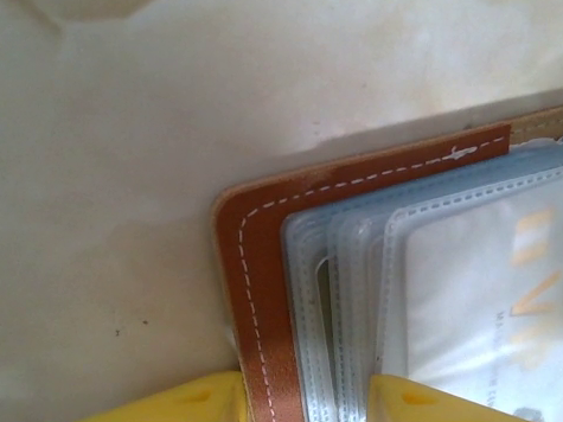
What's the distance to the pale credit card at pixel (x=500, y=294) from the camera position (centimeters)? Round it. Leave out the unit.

9

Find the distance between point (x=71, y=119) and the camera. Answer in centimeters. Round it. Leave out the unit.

6

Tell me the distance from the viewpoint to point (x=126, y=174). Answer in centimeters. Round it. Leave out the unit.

7

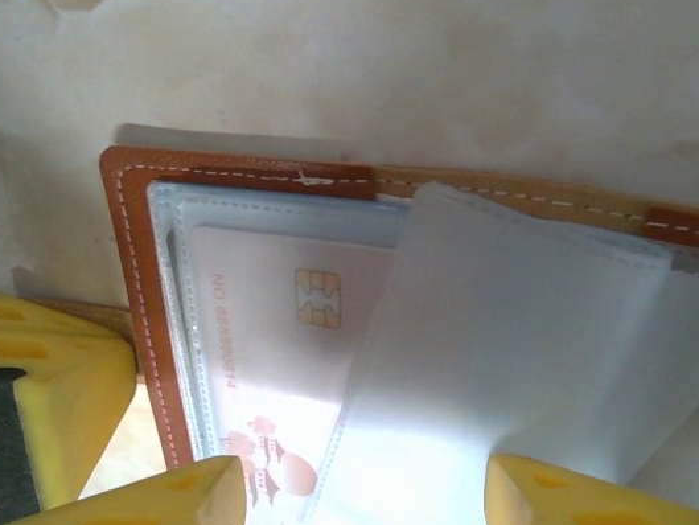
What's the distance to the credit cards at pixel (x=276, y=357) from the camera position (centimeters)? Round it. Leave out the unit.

11

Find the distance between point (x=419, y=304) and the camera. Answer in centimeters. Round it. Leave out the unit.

10

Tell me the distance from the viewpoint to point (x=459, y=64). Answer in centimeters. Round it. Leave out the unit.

8

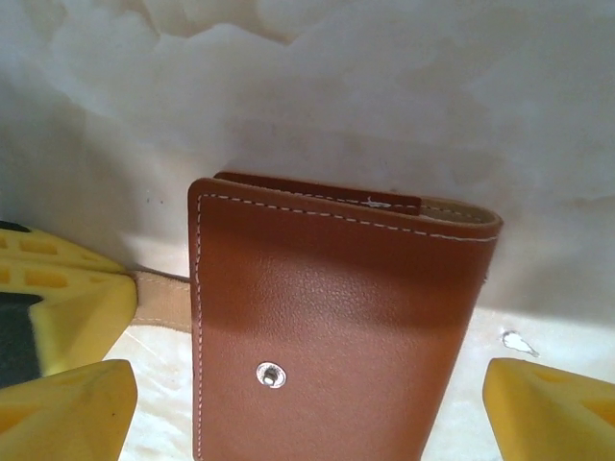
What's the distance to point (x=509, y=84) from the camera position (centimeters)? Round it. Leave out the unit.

8

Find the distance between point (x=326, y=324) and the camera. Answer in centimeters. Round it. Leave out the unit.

10

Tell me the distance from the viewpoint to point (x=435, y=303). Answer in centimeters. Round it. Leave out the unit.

9

